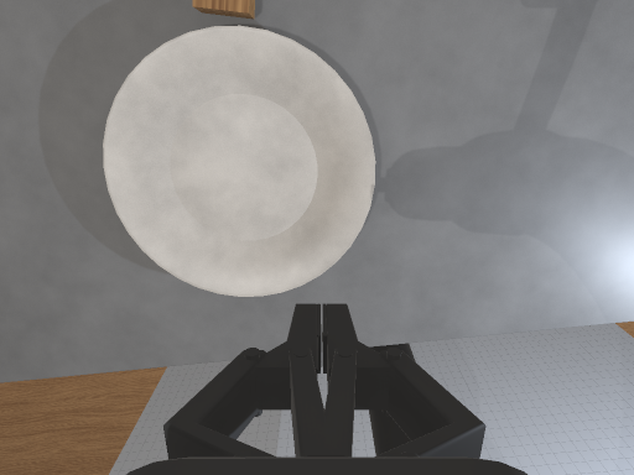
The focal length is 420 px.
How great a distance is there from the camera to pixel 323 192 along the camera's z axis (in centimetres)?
36.0

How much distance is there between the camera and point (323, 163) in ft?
1.155

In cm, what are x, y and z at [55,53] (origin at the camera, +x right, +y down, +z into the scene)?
(-20.7, -14.6, 33.0)

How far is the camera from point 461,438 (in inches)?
3.94

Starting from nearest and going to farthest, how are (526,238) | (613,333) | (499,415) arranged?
(526,238) → (499,415) → (613,333)

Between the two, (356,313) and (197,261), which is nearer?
(197,261)

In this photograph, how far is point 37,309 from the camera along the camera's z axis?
1.335 feet

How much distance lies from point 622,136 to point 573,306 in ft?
0.528

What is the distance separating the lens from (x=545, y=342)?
35.42 inches

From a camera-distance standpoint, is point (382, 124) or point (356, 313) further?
point (356, 313)

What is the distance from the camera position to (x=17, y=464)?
1579 mm

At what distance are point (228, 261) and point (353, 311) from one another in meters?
0.130

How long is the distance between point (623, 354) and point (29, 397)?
1.786 meters

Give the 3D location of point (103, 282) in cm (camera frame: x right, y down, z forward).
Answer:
(-20.4, 4.3, 39.7)

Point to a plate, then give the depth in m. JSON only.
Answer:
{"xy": [239, 161], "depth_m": 0.354}

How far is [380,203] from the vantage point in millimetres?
370

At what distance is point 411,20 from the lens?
321 millimetres

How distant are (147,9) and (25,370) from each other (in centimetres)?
37.4
